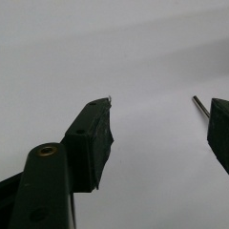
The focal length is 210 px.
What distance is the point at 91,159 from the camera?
0.267 ft

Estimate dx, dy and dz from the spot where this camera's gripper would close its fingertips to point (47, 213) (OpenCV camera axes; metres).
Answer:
(-0.043, 0.023, -0.054)

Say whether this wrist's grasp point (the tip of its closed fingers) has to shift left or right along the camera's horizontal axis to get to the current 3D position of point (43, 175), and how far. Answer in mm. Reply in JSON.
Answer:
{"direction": "left", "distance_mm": 48}

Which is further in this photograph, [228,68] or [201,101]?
[228,68]

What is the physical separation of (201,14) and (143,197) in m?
0.305

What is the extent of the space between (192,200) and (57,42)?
24.6cm

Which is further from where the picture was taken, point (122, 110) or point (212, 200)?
point (122, 110)

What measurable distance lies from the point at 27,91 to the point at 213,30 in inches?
11.13

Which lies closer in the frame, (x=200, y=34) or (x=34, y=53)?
(x=34, y=53)

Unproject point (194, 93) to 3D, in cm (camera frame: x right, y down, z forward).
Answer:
(10.2, -2.7, 24.9)

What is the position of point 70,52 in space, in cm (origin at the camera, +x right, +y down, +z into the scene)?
(-5.5, -7.9, 27.3)

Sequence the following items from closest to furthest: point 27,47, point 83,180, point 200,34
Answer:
point 83,180, point 27,47, point 200,34

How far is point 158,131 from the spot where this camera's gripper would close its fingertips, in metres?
0.118

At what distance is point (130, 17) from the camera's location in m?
0.314

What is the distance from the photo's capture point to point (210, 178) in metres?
0.199

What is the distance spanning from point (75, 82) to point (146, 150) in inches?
4.49

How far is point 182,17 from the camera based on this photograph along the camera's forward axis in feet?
1.052

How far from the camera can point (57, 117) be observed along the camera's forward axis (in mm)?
226

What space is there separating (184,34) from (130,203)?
0.249 m

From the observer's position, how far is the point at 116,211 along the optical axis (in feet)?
0.605

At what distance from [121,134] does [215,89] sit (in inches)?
5.45

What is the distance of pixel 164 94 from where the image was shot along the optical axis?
0.247 m

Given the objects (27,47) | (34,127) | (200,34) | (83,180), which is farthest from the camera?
(200,34)

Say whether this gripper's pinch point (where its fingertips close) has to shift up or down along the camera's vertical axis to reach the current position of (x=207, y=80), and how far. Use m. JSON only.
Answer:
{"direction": "up", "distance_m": 0.047}

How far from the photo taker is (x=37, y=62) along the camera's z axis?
0.261 metres

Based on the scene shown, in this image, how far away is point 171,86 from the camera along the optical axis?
0.832ft

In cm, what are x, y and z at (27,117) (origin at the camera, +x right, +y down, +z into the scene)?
(-8.7, 0.3, 22.5)
